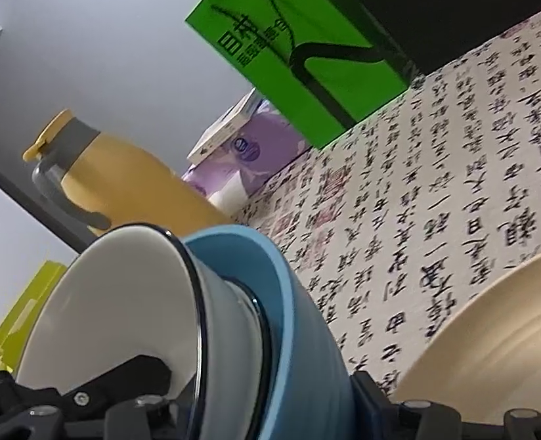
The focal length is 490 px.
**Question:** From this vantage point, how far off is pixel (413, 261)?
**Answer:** 34.6 centimeters

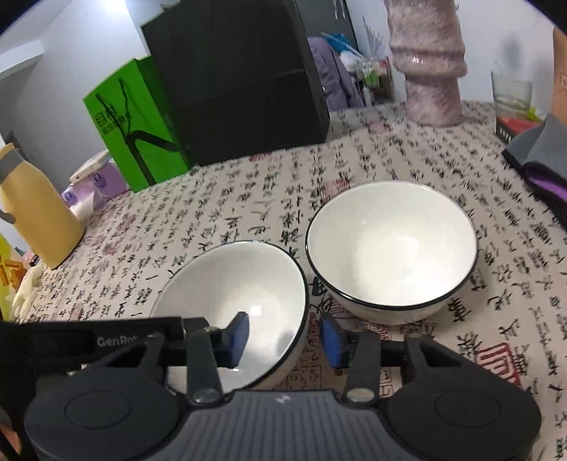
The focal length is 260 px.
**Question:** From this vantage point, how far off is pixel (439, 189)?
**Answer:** 25.7 centimeters

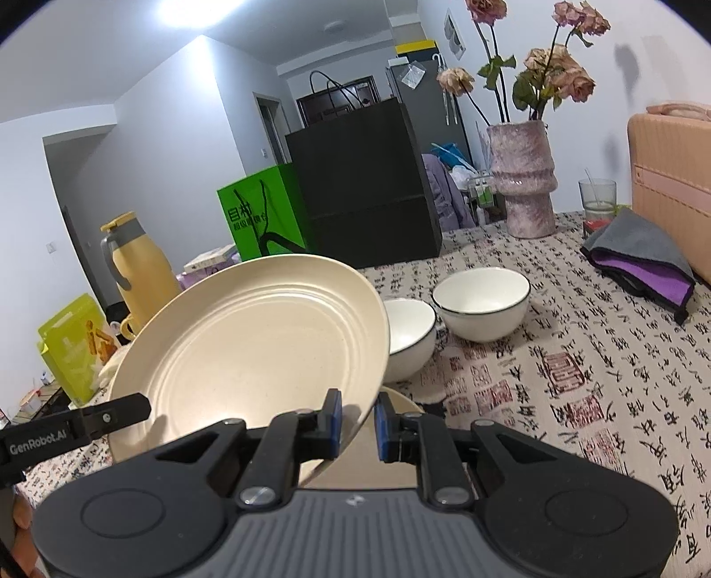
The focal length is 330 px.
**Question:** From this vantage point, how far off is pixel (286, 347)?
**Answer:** 19.4 centimeters

